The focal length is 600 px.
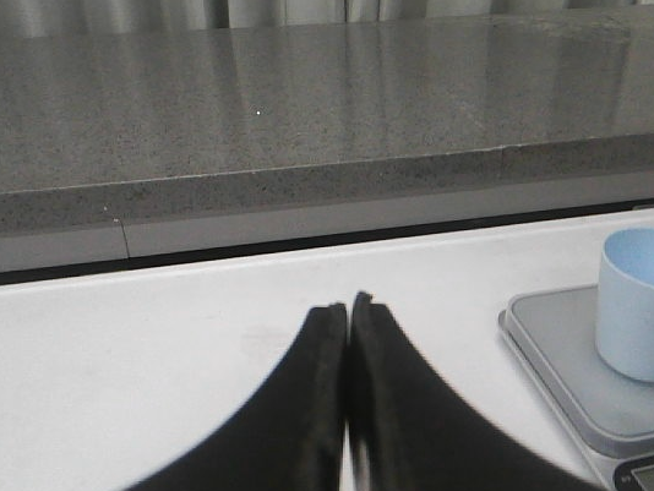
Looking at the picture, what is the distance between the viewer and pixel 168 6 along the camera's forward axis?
1.069 meters

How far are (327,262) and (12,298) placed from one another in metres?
0.287

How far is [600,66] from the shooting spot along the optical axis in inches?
31.75

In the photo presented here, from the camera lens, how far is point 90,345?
0.504 m

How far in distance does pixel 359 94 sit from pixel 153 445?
0.473 m

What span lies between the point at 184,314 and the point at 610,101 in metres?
0.530

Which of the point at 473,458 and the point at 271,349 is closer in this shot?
the point at 473,458

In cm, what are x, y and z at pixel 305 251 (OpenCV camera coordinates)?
(-2.2, 0.6, 60.7)

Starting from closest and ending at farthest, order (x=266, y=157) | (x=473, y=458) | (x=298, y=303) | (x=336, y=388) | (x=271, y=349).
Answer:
(x=473, y=458) → (x=336, y=388) → (x=271, y=349) → (x=298, y=303) → (x=266, y=157)

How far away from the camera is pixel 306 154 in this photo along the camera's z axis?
1.908 ft

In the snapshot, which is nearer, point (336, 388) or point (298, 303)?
point (336, 388)

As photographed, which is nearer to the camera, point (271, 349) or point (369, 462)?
point (369, 462)

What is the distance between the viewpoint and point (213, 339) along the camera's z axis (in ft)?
1.653

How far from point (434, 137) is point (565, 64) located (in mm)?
343

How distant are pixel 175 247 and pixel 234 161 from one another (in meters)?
0.103

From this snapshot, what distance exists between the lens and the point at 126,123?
0.673 m

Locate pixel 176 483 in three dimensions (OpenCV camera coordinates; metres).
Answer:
(-0.015, 0.024, 0.065)

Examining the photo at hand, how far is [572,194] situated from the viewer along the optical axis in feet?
2.108

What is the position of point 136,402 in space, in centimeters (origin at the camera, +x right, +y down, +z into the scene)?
(-13.7, 11.3, 45.1)

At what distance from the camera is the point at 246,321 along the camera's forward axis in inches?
20.51

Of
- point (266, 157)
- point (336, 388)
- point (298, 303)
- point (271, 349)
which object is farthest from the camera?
point (266, 157)

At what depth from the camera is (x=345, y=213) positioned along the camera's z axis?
1.979ft

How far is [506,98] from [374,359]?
0.669 meters
